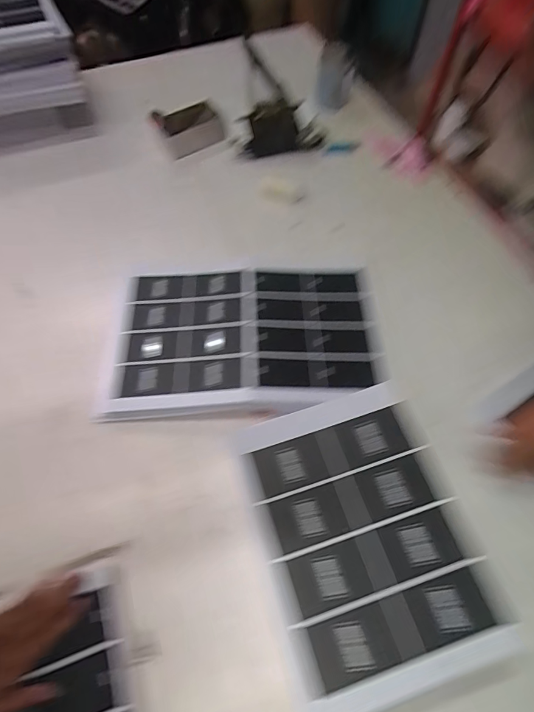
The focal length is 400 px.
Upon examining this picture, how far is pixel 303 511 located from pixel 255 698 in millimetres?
241

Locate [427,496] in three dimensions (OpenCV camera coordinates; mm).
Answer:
(199, 174, 502)

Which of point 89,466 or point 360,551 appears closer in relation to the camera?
point 360,551

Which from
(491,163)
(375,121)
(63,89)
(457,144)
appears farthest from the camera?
(457,144)

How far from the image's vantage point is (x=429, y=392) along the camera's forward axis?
2.312ft

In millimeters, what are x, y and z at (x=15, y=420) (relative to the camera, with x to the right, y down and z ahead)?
(-436, 112, 700)

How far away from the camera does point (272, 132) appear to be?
3.317ft

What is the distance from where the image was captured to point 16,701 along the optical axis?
0.469m

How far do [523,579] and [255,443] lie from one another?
41.6 centimetres

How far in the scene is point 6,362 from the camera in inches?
30.35

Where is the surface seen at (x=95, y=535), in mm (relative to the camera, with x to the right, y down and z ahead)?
(-257, 268, 604)

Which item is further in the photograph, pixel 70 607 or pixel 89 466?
pixel 89 466

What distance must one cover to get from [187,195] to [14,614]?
0.943 metres

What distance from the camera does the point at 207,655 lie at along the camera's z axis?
20.79 inches

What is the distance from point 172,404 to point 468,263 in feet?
2.077

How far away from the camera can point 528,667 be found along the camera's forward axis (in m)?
0.513

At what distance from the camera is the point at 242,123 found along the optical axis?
1029 mm

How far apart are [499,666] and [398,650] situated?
19.9 centimetres

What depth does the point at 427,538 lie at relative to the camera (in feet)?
1.575

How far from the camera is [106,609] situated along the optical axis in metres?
0.528

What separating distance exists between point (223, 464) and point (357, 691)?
0.326 m

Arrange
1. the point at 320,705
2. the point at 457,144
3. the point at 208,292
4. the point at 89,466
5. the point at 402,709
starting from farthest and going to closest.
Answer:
the point at 457,144
the point at 208,292
the point at 89,466
the point at 402,709
the point at 320,705

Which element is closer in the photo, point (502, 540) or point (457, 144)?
point (502, 540)
